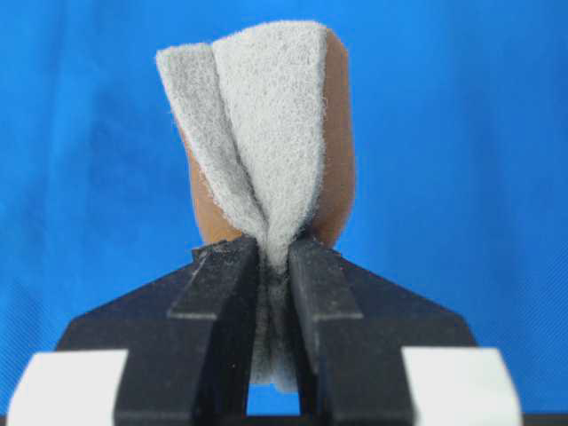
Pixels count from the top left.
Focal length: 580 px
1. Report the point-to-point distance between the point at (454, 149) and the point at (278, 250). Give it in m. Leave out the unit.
0.198
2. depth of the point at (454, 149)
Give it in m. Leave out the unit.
0.315
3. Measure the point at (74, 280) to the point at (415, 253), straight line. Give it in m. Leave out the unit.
0.170
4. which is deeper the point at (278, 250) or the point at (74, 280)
point at (74, 280)
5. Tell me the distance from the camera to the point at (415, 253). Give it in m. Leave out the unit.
0.293
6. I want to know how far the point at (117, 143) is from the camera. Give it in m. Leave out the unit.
0.310
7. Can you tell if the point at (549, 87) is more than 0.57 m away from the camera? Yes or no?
No.
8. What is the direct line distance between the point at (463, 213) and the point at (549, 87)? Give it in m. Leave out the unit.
0.098
